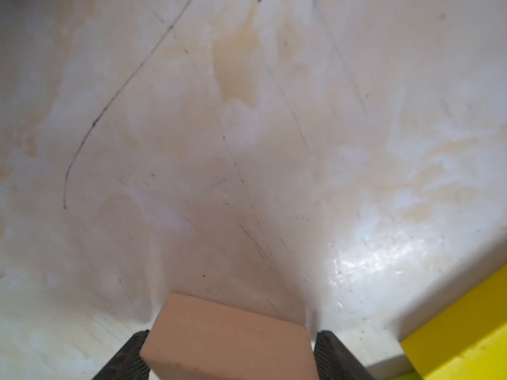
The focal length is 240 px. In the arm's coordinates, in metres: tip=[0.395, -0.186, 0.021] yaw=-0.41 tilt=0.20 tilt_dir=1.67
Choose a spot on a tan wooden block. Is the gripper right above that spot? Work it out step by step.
Tan wooden block: at (229, 358)
Spot straight below the gripper: (228, 347)
Gap right in the picture ≈ 0.001 m
Gap up in the picture ≈ 0.009 m (measured in the arm's xy plane; from this camera angle, the point appears below the landing spot)
Picture right, in the arm's axes = (cos(yaw), sin(yaw)) = (cos(-0.41), sin(-0.41)) = (0.917, -0.399)
Picture up, in the arm's axes = (-sin(yaw), cos(yaw)) = (0.399, 0.917)
Move = gap right * picture right + gap up * picture up = 0.001 * (0.917, -0.399) + 0.009 * (0.399, 0.917) = (0.005, 0.008) m
New position = tip + move = (0.395, -0.186) + (0.005, 0.008) = (0.400, -0.178) m
Length of the move = sqrt(0.005^2 + 0.008^2) = 0.009 m
Lined up (within 0.02 m)? 0.009 < 0.02, so yes
